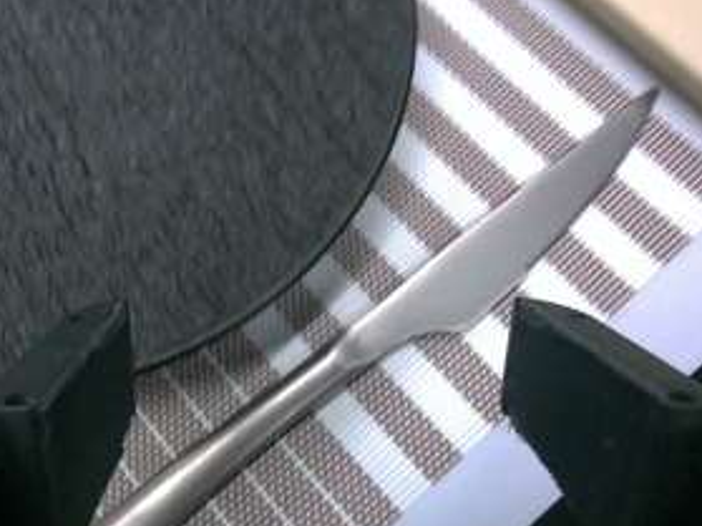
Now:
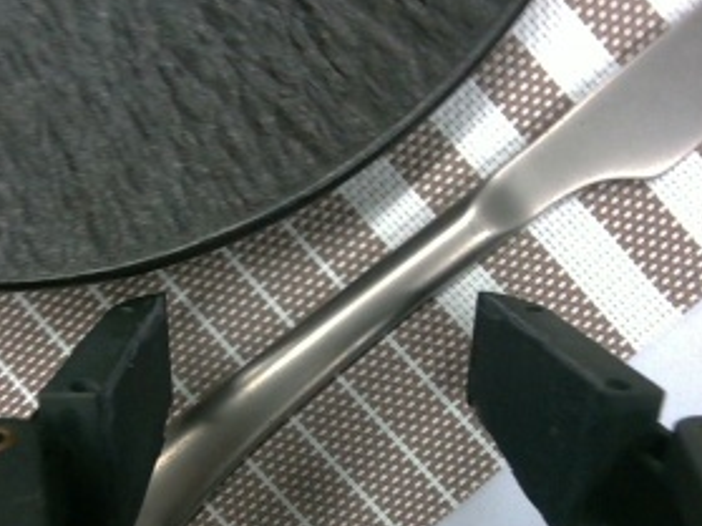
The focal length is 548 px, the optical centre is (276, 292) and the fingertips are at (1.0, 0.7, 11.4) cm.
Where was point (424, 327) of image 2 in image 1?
[307, 434]
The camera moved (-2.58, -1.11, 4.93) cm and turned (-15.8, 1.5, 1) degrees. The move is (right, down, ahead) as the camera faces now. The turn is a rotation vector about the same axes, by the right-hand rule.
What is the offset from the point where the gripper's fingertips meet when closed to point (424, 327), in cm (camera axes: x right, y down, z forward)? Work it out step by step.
In image 1: (307, 434)
Lens distortion: small
Without the rotation = (307, 434) rotated by (15.8, -1.5, -1) degrees = (293, 279)
Parallax in x = 293 - 424 = -131 px
Pixels from centre = 293 - 276 = 17 px
Depth = (focal length × move right - pixels from centre × move ahead) / parallax = (548 × (-2.58) - 17 × 4.93) / (-131) = (-1413.84 - 83.81) / (-131) = -1497.65 / (-131) = 11.4 cm
Right of the camera = (x - centre x) × depth / focal length = (424 - 276) × 11.4 / 548 = 3.1 cm
Down from the camera = (y - centre y) × depth / focal length = (327 - 292) × 11.4 / 548 = 0.7 cm
Offset = (right, down, depth) - fingertips = (3.1, 0.7, 11.4) - (1.0, 0.7, 11.4) = (2.1, 0.0, 0.0) cm
Between the fingers? maybe
